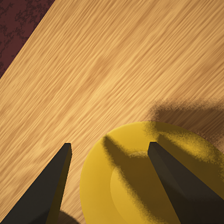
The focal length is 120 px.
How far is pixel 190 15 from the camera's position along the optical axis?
0.539 feet

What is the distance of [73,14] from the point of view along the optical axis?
0.670 ft

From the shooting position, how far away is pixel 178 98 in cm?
15.7

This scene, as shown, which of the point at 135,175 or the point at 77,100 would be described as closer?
the point at 135,175

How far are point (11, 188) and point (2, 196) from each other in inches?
1.09

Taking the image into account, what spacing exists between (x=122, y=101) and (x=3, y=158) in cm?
24.8

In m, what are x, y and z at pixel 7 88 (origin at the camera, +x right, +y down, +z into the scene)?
(-0.214, -0.047, 0.223)

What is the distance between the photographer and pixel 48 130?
19.2 cm

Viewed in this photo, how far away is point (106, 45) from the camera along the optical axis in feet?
0.606

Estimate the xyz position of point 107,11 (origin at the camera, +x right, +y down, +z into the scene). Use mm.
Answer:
(-8, -159, 190)

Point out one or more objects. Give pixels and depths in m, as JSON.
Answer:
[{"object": "plate", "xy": [135, 182], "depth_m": 0.153}]

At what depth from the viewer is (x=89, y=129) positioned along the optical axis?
0.581 feet

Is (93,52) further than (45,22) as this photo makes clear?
No

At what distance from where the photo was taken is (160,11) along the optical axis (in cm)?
17.3

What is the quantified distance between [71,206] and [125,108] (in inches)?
6.46

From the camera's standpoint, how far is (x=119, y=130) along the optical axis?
148mm

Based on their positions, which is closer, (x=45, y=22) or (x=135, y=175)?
(x=135, y=175)

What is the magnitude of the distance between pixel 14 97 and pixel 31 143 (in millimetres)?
99
